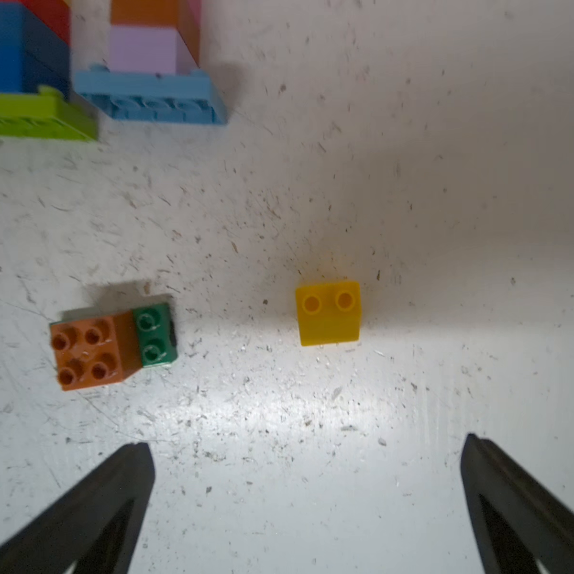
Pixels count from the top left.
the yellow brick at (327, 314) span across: 3.2 cm
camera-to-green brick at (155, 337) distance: 17.6 cm
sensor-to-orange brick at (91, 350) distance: 15.7 cm
